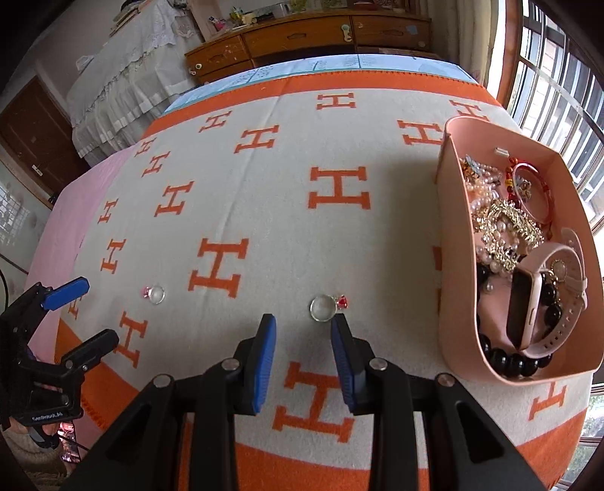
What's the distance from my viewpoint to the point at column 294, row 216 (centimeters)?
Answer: 16.6 cm from the camera.
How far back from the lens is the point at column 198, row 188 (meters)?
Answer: Its depth is about 0.209 m.
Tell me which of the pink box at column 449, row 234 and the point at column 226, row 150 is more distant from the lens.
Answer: Probably the point at column 226, row 150.
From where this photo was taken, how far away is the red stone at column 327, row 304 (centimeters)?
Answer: Its depth is about 13.5 cm.
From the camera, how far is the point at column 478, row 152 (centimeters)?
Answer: Somewhere near 13.4 cm.
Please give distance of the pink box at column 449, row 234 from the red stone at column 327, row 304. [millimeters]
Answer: That's roughly 86 mm.
